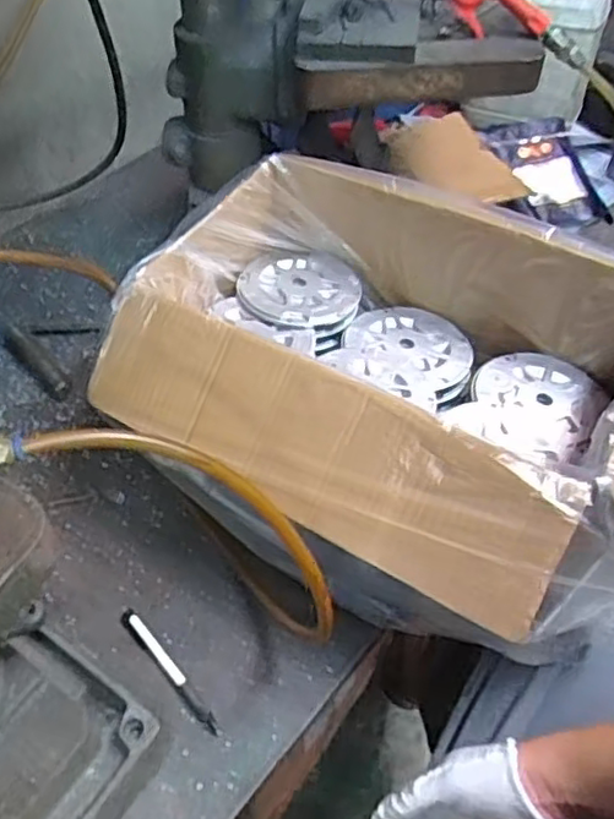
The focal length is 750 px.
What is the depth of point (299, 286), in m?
0.838
